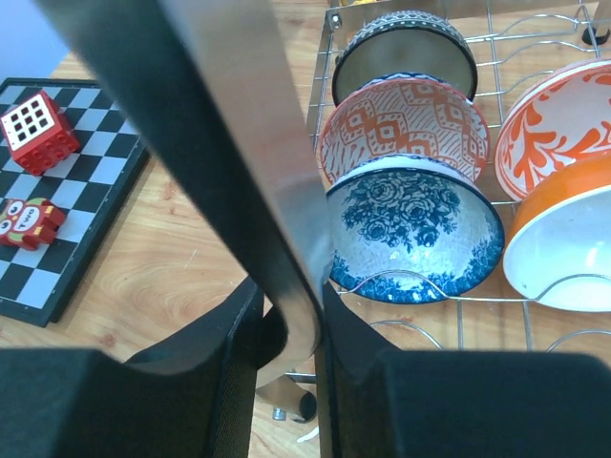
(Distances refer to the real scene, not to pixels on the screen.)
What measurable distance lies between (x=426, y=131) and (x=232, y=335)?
9.39 inches

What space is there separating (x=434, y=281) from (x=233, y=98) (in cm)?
25.8

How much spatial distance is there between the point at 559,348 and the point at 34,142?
0.55 meters

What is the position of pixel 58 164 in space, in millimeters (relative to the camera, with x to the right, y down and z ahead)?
(-292, -76, 482)

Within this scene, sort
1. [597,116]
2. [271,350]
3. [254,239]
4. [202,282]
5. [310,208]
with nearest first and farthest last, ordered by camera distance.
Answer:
[254,239] < [310,208] < [271,350] < [597,116] < [202,282]

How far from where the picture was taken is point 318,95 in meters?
0.47

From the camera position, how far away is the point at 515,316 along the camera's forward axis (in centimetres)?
30.7

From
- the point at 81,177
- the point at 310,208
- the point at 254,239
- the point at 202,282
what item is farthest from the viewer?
the point at 81,177

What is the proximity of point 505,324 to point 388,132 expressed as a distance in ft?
0.55

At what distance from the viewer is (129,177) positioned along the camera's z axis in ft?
1.47

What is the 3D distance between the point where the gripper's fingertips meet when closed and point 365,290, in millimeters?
156

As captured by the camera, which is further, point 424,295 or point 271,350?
point 424,295

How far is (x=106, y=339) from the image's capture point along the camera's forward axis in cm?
37.6

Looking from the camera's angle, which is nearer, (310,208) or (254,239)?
(254,239)

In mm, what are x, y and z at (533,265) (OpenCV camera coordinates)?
(138, 22, 248)

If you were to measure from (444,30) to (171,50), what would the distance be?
11.34 inches

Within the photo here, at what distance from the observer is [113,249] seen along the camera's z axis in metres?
0.43

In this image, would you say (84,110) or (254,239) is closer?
(254,239)

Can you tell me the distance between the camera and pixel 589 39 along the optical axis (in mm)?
416

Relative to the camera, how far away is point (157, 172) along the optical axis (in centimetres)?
46.9

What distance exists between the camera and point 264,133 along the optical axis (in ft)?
0.21

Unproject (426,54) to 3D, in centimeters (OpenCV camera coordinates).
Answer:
(8.8, -12.7, 29.8)

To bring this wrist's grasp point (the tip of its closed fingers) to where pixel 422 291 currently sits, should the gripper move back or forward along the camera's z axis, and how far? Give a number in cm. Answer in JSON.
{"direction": "forward", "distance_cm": 13.9}

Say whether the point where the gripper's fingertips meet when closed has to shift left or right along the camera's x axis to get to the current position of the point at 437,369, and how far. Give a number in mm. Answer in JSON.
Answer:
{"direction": "right", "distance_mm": 16}

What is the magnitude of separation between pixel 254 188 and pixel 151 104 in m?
0.02

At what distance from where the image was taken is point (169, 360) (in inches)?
2.64

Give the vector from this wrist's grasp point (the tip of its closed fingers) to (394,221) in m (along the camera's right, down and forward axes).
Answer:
(0.070, -0.024, 0.147)
